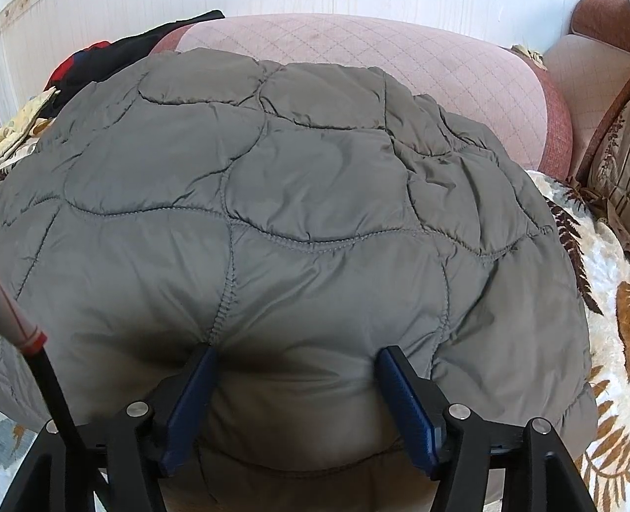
Query: Does the spot at (172, 399) sit beyond the 12 centimetres mark from the camera? True or false?
Result: False.
Query: Give a pixel on a pink padded cushion, and its distance along the optical axis in centimetres.
Result: (377, 49), 36.2 centimetres
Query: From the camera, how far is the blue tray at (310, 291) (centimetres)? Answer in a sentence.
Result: This photo doesn't show any blue tray.
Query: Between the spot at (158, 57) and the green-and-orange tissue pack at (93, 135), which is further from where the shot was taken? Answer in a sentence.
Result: I'd need a view that shows the green-and-orange tissue pack, and this one doesn't.
